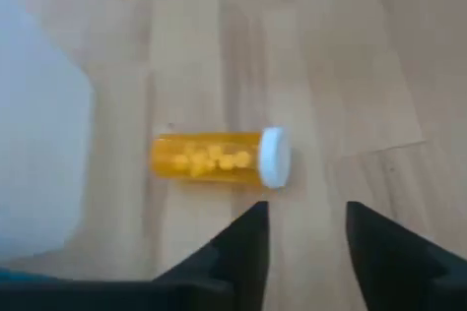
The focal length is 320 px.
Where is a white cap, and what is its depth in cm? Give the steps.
Pixel: (274, 153)
Edges: (274, 127), (274, 188)
Apparent span = 188 − 127 = 61 px
Physical span ≈ 2.7 cm
Depth = focal length × physical span / apparent span = 320 × 2.7 / 61 = 14.2 cm
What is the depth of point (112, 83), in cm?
20.2
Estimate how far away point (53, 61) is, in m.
0.18
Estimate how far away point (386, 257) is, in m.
0.07
